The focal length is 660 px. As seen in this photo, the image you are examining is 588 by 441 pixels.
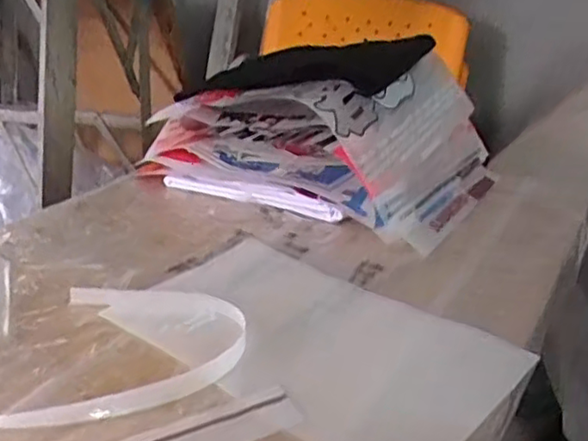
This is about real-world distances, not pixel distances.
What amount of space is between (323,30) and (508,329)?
114.3 cm

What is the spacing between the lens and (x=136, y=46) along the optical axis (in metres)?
1.50

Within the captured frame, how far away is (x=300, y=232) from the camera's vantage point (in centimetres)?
70.8

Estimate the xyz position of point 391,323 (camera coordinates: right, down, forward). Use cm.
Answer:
(8.2, 8.7, 55.3)

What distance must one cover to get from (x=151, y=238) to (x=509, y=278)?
0.37 metres

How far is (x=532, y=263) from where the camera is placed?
682mm

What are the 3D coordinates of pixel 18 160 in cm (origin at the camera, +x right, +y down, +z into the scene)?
(-58.4, -12.7, 139.1)

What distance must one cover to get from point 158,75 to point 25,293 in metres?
1.19

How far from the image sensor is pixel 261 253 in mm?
669

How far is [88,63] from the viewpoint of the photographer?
157.5cm

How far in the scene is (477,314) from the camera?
63.2cm

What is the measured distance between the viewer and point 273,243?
2.265ft

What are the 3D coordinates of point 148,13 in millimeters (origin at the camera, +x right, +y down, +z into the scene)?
(-355, -505, 1608)

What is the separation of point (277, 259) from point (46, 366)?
0.825 ft

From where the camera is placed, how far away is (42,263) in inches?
25.03

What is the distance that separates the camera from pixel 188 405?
1.486ft

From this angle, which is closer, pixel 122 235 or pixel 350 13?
pixel 122 235

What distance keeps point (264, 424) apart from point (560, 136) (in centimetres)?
86.5

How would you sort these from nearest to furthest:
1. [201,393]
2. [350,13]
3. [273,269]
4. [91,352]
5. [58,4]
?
[201,393] < [91,352] < [273,269] < [58,4] < [350,13]

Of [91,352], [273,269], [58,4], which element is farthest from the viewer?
[58,4]

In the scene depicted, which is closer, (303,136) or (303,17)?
(303,136)

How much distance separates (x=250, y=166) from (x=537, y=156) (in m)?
0.52

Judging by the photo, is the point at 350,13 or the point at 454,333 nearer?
the point at 454,333
